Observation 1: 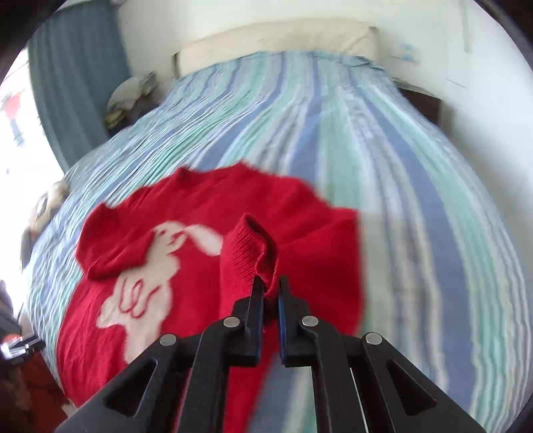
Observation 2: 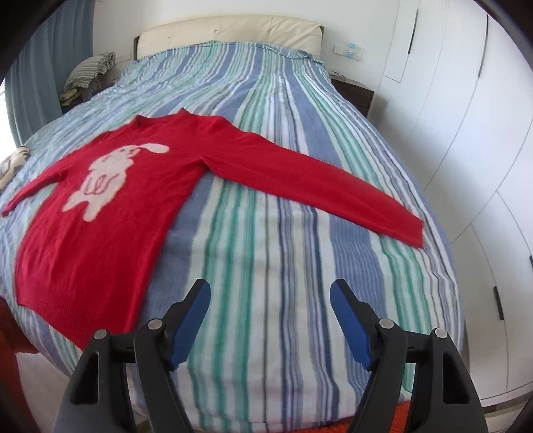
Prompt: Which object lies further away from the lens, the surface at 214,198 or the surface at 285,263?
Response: the surface at 214,198

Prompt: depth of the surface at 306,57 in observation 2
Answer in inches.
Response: 44.0 in

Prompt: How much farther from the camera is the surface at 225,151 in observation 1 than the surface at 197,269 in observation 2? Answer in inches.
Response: 6.9 in

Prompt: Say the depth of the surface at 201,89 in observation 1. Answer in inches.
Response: 42.0 in

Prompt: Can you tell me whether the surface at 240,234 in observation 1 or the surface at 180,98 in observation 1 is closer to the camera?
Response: the surface at 240,234 in observation 1

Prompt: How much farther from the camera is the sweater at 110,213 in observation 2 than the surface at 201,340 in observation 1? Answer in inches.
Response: 5.8 in

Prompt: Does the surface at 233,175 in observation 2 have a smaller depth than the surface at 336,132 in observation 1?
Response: yes

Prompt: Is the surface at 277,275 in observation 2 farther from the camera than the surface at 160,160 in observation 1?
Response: no

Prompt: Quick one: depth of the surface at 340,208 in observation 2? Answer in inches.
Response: 10.0 in

